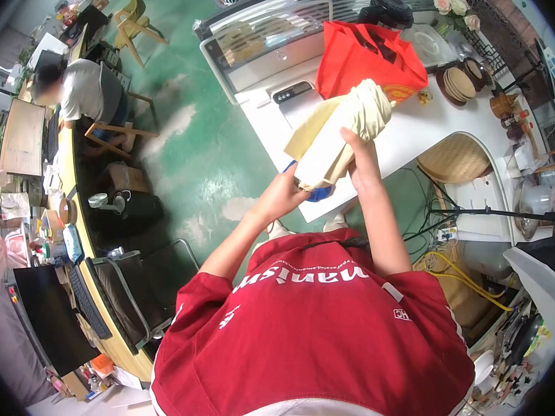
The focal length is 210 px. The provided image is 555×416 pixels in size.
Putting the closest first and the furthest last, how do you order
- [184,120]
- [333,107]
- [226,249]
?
[333,107] < [226,249] < [184,120]

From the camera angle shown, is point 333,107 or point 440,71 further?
point 440,71

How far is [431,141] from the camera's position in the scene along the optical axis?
0.597m

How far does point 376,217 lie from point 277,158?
1.172 feet

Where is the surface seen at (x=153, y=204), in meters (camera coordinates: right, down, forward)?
(-0.857, -0.013, 1.302)

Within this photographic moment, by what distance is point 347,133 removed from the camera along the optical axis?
29.8 centimetres

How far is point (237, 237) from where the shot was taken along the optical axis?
14.50 inches

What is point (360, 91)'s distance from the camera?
0.273 metres

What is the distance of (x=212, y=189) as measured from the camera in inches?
53.25

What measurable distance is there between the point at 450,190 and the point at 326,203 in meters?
1.064

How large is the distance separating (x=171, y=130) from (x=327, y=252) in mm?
1453

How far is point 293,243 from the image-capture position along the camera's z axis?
48.3cm

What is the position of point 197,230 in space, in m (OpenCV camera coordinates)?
(-0.527, 0.154, 1.338)

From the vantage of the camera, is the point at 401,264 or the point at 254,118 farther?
the point at 254,118

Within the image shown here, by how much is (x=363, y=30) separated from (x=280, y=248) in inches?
24.28

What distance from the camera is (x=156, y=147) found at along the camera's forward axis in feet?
4.522

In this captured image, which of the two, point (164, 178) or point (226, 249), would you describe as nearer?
point (226, 249)

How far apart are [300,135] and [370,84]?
14.4 cm

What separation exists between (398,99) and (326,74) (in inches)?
8.76

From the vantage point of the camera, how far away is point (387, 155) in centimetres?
60.0

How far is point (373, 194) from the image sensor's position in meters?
0.323

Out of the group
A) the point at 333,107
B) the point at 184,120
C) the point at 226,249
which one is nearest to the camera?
the point at 333,107

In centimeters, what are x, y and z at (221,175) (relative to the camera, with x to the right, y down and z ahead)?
(-36.9, -21.4, 134.9)
